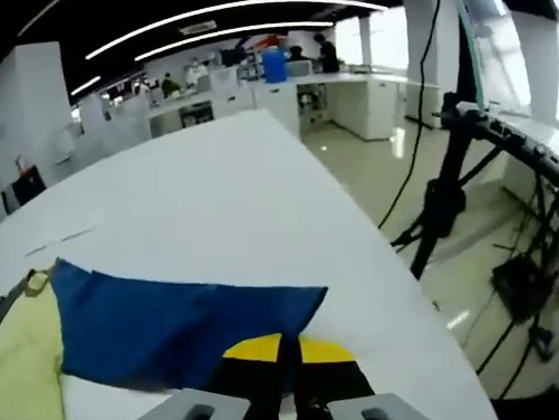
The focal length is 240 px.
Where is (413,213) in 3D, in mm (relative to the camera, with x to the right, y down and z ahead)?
(923, 15, 1452)

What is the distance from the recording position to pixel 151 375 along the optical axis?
0.140 m

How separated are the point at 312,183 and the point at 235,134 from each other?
386 millimetres

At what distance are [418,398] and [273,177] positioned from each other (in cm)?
36.1

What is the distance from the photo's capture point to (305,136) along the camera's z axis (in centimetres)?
292.0

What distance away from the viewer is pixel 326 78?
230.9 centimetres

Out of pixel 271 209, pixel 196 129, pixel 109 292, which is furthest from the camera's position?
pixel 196 129

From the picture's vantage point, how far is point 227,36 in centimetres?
480.7

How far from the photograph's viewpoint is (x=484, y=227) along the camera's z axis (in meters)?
1.243

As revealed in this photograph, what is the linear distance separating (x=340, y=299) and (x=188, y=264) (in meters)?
0.170

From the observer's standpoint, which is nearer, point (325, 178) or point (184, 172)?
point (325, 178)

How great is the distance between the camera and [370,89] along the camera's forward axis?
2.185m

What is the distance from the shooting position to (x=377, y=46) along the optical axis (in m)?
3.788

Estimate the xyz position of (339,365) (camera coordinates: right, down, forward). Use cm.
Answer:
(2.3, 5.9, 7.4)

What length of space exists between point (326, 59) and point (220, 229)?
4.498 metres

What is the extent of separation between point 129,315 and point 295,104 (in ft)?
7.397

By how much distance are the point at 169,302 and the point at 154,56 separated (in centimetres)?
682.3

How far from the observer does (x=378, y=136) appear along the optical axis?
8.234 feet

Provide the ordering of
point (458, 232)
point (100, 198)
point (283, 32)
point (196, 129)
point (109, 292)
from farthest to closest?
point (283, 32) > point (458, 232) > point (196, 129) > point (100, 198) > point (109, 292)

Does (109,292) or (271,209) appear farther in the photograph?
(271,209)

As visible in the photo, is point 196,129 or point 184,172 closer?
point 184,172

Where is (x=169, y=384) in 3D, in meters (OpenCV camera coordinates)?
(-0.090, 0.137, 0.135)

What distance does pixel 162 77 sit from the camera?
196.08 inches
